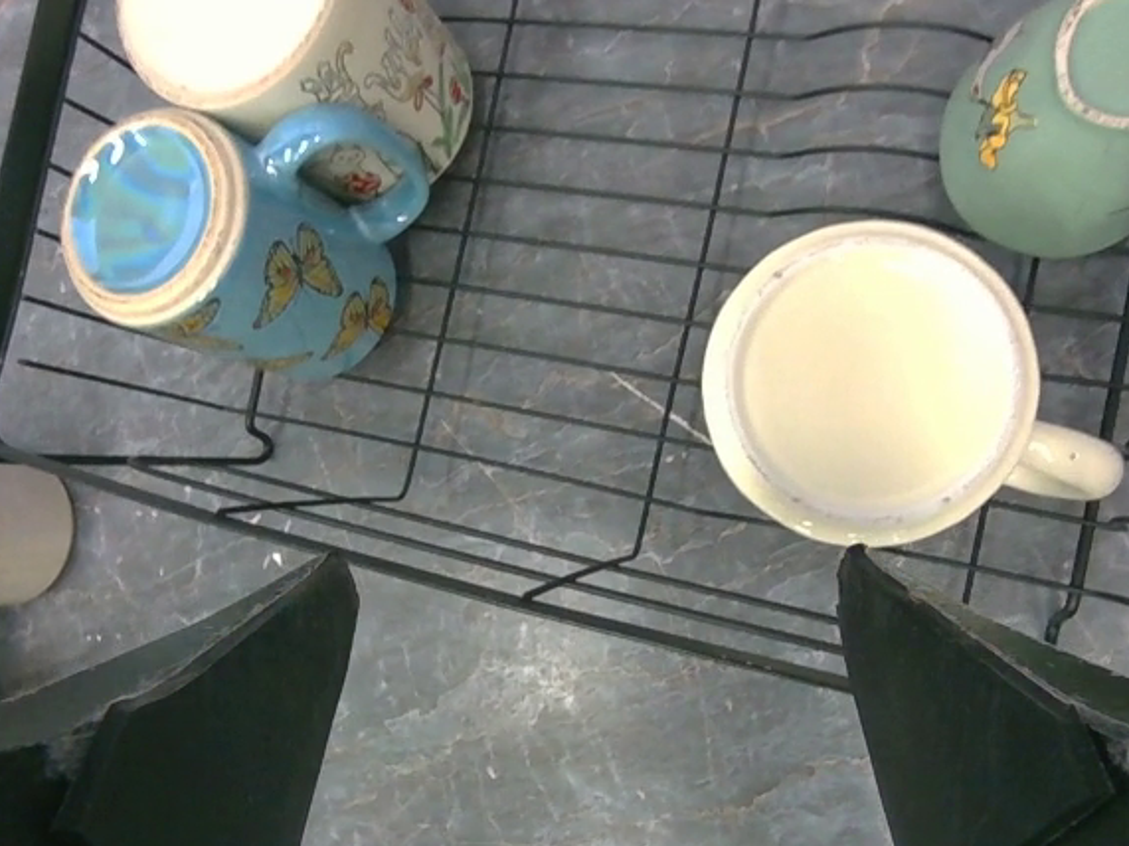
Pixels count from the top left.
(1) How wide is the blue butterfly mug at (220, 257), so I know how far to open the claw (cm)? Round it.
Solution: About 9 cm
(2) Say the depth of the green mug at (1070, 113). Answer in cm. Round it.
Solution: About 27 cm
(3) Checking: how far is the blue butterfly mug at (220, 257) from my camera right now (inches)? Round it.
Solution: About 12 in
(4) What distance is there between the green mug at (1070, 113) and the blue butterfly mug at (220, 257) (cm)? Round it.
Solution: About 29 cm
